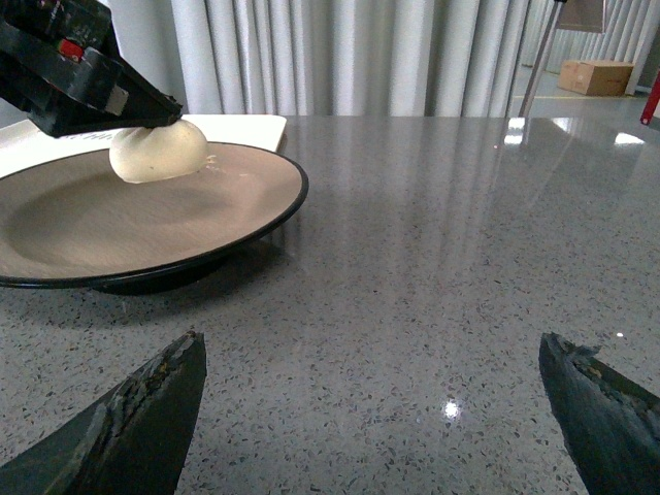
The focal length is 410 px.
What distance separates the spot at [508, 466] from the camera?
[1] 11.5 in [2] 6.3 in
[2] 6.3 in
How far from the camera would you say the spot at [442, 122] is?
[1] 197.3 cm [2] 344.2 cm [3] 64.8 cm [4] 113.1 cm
[3] 64.8 cm
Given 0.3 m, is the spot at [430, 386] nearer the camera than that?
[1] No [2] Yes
[2] Yes
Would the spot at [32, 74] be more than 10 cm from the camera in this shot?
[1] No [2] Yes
[2] Yes
